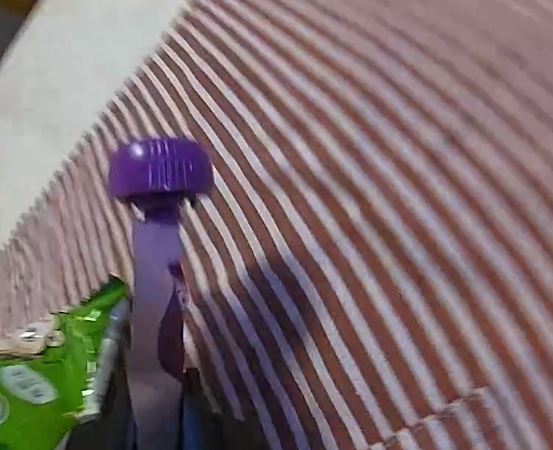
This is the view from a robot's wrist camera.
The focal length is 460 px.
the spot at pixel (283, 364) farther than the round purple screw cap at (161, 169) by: 37 mm
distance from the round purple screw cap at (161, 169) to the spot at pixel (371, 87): 92 mm
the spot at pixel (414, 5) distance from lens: 164 mm
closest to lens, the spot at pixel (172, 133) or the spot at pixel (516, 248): the spot at pixel (516, 248)
